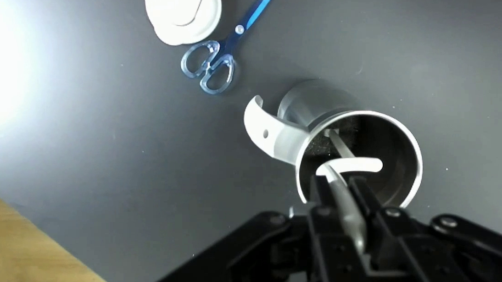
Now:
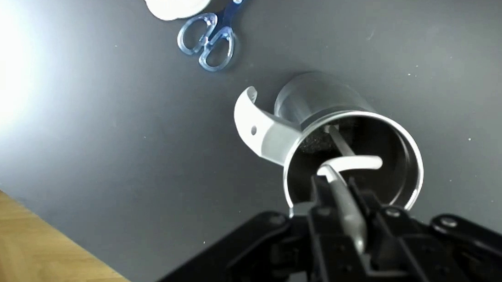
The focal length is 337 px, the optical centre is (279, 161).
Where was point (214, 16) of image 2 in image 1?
[217, 44]
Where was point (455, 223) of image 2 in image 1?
on the gripper
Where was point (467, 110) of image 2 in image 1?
[446, 142]
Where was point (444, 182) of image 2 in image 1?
[422, 207]
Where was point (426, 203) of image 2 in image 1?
hidden
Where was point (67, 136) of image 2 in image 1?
[67, 147]
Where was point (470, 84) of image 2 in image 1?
[448, 118]
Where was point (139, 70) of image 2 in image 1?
[142, 89]
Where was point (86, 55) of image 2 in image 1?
[92, 71]
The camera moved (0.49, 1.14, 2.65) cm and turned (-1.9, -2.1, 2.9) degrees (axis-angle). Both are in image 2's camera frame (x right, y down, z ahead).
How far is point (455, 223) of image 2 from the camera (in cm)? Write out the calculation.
Same point in image 1: it moves with the camera, so can't triangulate
Estimated depth: about 11.9 cm
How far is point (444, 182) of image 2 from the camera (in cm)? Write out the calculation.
Same point in image 1: (422, 207)
Lens distortion: small
Corrected for the turn = (422, 207) rotated by (1.9, 2.1, -2.9) degrees = (438, 189)
Disparity in y = 189 - 182 = 7 px, too small to triangulate
Estimated depth: about 46.4 cm
